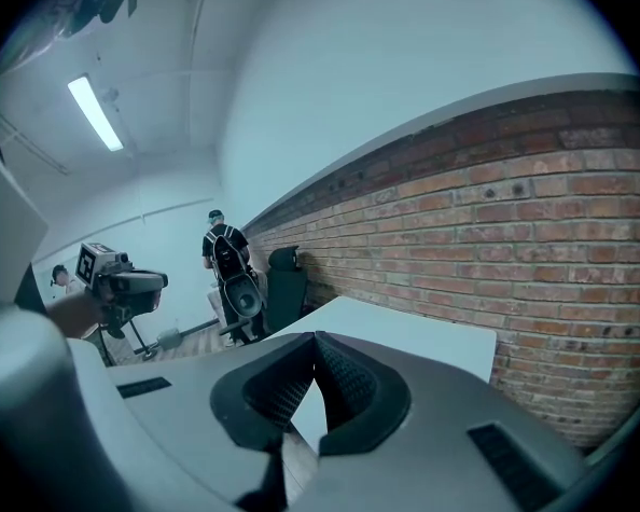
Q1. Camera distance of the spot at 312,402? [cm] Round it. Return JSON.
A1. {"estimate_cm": 37}

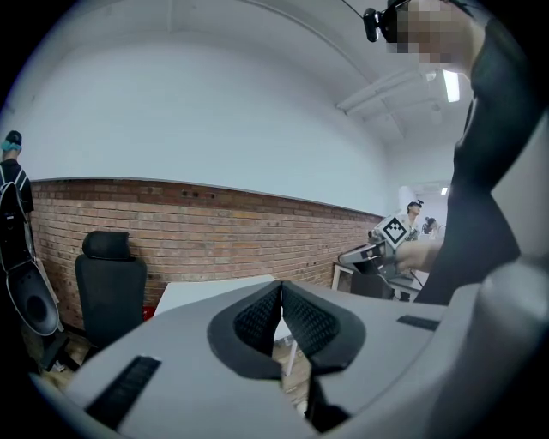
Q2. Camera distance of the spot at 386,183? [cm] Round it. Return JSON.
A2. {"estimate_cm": 210}

